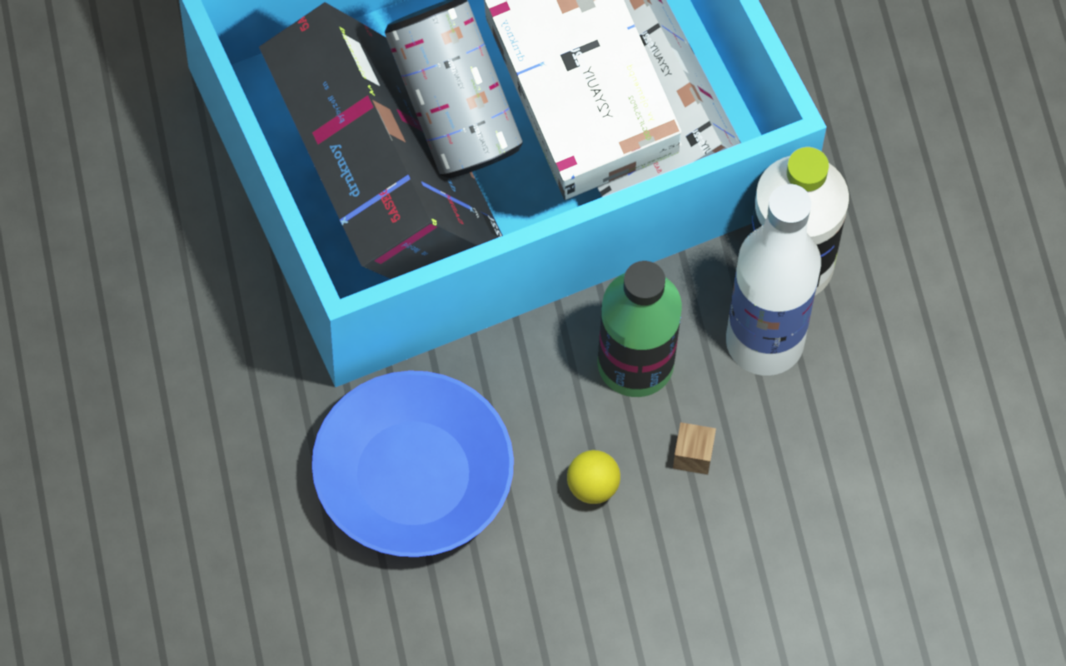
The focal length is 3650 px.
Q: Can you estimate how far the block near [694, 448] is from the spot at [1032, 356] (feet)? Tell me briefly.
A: About 0.9 ft, straight-line.
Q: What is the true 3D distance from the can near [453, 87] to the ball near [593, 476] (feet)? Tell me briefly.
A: ~1.0 ft
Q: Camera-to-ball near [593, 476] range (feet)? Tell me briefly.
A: Estimated at 8.8 ft.
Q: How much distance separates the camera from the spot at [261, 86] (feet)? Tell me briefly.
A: Maybe 9.4 ft.
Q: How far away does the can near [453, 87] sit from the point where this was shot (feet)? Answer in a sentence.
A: The camera is 8.8 ft from the can near [453, 87].
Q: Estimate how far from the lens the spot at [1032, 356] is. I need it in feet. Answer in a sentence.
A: It's 9.1 ft away.
